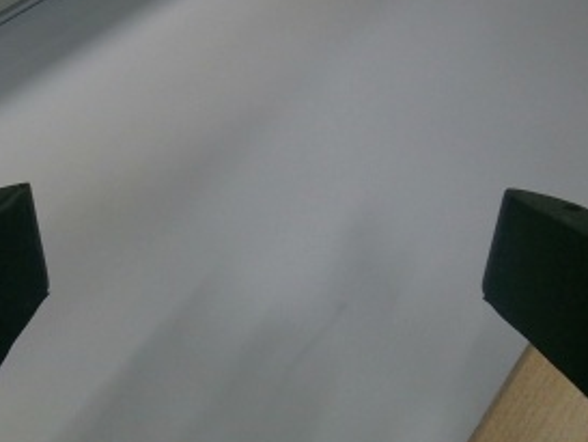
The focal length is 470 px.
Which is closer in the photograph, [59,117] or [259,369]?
[259,369]

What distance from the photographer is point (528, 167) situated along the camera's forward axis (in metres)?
0.176

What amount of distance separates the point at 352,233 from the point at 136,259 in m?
0.069

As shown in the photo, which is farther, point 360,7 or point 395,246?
point 360,7

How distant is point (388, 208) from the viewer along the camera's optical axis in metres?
0.161

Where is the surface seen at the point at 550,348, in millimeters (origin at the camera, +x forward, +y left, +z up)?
(85, -43, -21)

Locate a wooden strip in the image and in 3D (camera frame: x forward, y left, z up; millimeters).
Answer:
[574,432], at (132, -72, -55)

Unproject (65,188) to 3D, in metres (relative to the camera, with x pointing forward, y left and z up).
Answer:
(0.153, 0.079, 0.011)

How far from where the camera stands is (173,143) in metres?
0.168

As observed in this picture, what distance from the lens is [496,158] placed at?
0.177 metres

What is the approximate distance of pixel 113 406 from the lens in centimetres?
11.9

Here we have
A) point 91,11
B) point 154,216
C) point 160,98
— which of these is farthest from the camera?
point 91,11

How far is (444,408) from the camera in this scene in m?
0.128

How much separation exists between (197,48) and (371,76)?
74mm

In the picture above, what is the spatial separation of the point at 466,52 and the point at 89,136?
0.159 meters

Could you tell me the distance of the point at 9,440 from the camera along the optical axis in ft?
0.366

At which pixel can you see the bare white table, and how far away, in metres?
[261,173], 0.164 metres

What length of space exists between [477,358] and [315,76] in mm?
119

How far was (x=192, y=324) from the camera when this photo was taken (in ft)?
0.436
